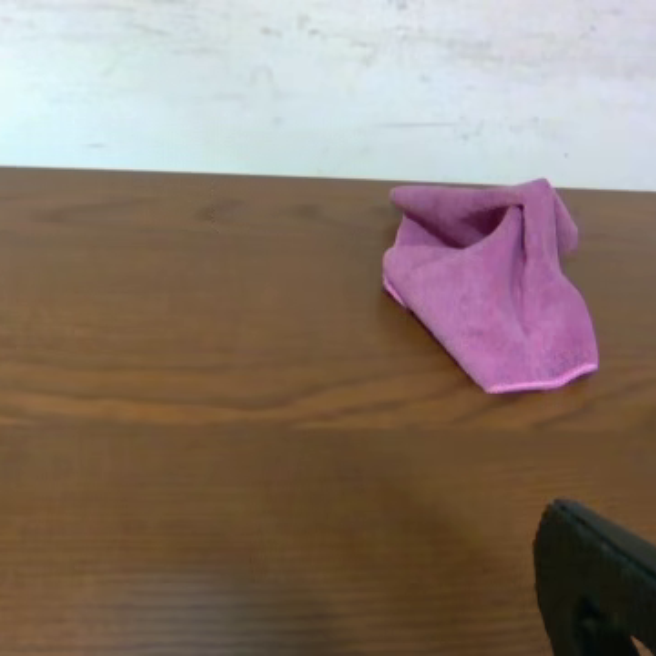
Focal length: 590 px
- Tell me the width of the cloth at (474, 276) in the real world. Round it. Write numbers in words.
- Twelve centimetres
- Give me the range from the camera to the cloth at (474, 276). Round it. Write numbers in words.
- Thirty-nine centimetres
